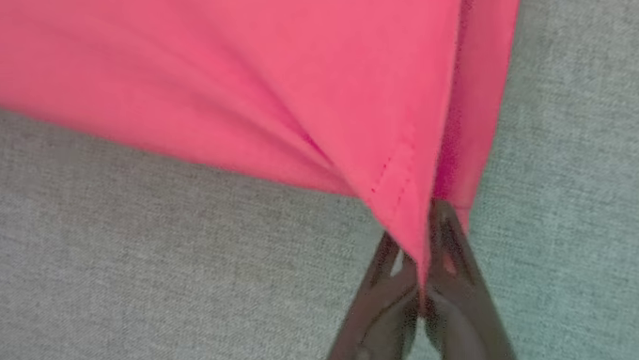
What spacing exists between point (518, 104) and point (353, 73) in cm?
5.3

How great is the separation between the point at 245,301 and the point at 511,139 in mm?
100

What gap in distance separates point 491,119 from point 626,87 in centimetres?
4.6

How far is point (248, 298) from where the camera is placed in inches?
6.25

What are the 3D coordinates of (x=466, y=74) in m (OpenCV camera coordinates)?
(0.042, -0.030, 0.127)

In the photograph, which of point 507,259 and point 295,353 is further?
point 295,353

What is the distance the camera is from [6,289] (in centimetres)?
18.9

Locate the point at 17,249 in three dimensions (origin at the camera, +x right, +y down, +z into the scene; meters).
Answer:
(-0.106, 0.025, 0.188)

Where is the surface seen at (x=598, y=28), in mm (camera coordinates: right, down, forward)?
(87, -48, 131)

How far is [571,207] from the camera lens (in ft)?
0.420

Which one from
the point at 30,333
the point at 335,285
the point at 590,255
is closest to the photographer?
the point at 590,255

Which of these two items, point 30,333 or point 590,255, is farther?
point 30,333

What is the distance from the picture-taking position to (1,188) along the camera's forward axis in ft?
0.628

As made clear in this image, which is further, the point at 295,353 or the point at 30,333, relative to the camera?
the point at 30,333

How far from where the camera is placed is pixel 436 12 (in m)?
0.126

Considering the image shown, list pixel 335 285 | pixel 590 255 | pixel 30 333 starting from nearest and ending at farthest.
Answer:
pixel 590 255 → pixel 335 285 → pixel 30 333

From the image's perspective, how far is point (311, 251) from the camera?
153 mm

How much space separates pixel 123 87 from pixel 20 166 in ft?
0.225

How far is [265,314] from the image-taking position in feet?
0.514

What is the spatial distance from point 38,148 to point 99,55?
55 millimetres

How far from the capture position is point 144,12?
0.152m

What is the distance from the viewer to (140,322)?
0.561 ft
